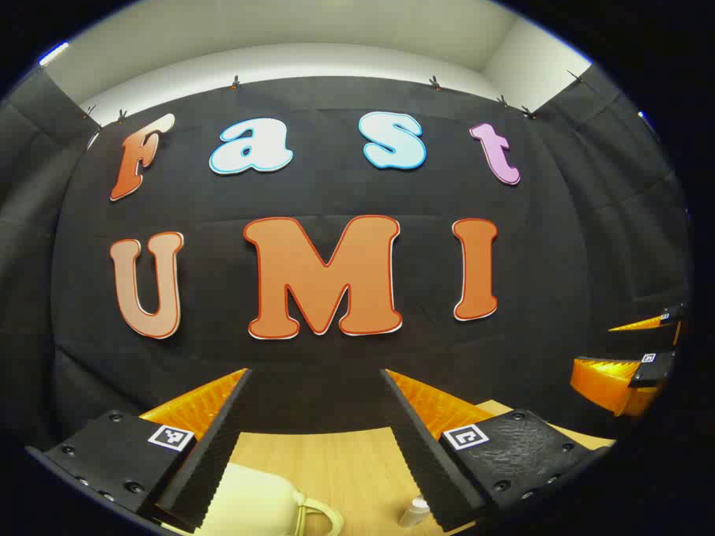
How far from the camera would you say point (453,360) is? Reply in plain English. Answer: Close to 460 mm.
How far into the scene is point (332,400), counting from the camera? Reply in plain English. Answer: 423 mm or so.
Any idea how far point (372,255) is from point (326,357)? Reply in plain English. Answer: They're about 224 mm apart.
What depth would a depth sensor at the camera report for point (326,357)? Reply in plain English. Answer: Roughly 424 mm.
